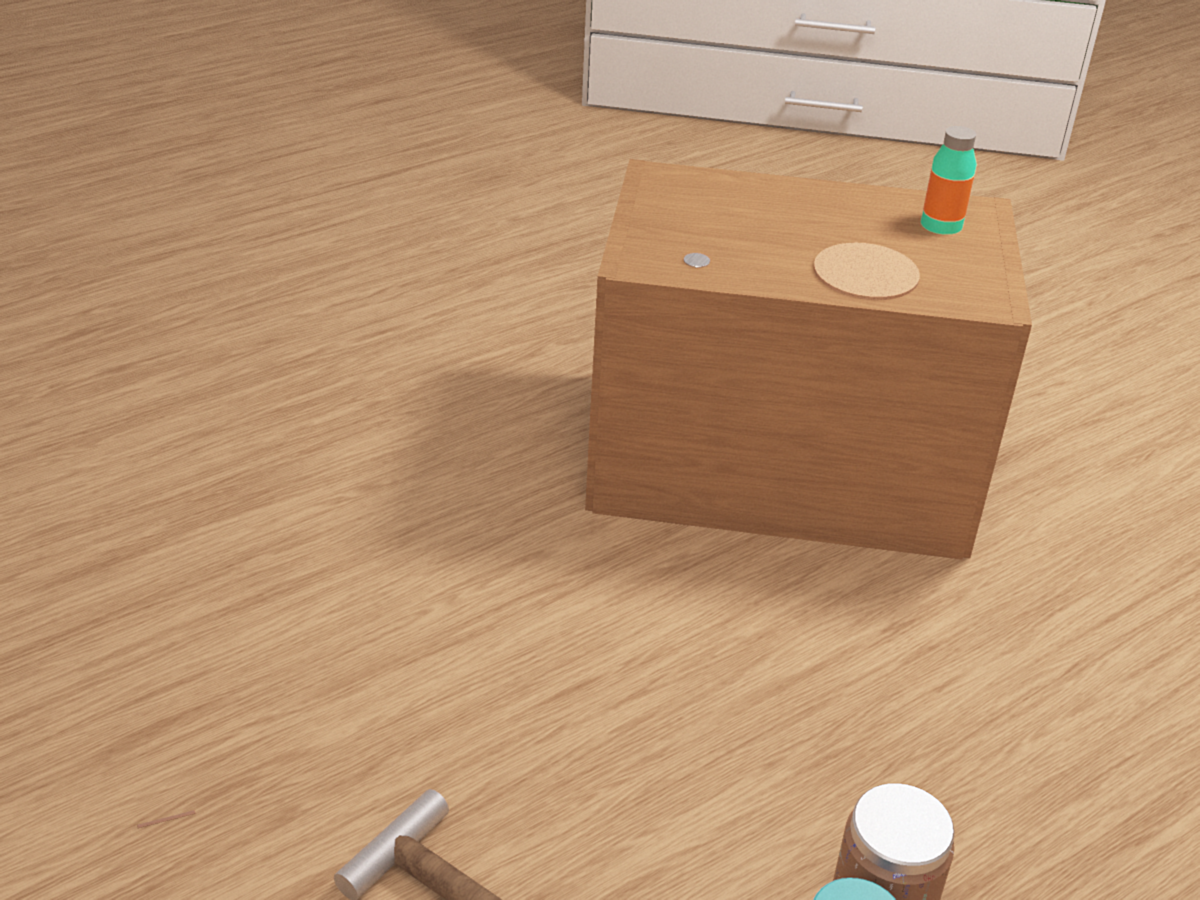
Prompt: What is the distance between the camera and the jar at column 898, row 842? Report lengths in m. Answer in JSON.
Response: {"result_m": 1.11}

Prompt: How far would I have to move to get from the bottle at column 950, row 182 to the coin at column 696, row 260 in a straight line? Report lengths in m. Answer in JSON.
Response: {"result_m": 0.27}

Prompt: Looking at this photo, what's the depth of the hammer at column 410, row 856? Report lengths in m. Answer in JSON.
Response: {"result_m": 1.21}

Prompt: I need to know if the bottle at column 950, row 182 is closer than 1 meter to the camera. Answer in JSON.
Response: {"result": false}

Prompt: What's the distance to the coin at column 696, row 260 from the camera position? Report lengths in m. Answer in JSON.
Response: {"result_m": 1.45}

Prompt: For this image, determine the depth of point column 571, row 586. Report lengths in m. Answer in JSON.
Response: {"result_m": 1.51}

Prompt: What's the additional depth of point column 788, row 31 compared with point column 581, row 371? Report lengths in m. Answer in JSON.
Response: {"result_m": 0.46}

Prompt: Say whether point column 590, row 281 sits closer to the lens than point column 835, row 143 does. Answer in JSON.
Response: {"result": true}

